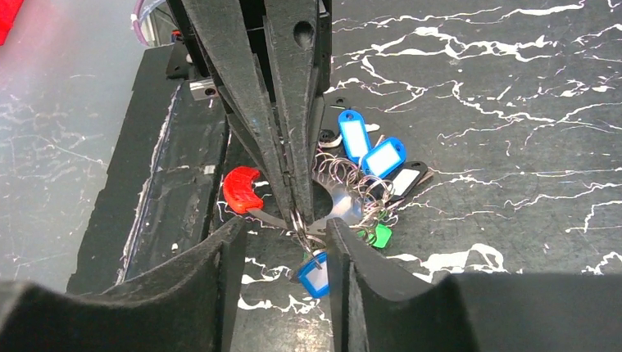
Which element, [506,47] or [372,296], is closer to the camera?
[372,296]

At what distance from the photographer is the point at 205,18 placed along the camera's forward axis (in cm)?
12.8

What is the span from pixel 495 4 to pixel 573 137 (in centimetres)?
15.3

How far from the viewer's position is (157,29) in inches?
17.39

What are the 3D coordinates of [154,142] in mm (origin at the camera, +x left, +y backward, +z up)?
(156, -350, 33)

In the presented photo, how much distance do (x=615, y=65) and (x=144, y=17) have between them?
0.496m

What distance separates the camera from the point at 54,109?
16.35 inches

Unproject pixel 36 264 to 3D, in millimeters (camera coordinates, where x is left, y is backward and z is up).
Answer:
(251, -315, -81)

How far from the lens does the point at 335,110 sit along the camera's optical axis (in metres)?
0.317

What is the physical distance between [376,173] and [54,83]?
16.92 inches

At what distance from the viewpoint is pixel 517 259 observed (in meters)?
0.232

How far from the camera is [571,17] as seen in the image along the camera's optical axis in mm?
310

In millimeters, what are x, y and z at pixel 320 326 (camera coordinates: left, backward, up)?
(-6, -239, -102)

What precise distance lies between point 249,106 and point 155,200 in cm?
21.9

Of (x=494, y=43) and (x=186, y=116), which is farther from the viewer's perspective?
(x=186, y=116)

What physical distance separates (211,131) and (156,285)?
0.285 metres

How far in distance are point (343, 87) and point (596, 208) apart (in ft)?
0.692

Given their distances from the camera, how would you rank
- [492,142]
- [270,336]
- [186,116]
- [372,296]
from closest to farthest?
[372,296] → [270,336] → [492,142] → [186,116]

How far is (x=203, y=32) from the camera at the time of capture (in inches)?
5.14

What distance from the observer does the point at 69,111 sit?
406 mm

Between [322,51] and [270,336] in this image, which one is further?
[270,336]

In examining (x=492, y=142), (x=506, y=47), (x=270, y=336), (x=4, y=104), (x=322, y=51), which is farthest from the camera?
(x=4, y=104)

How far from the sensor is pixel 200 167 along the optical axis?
326mm
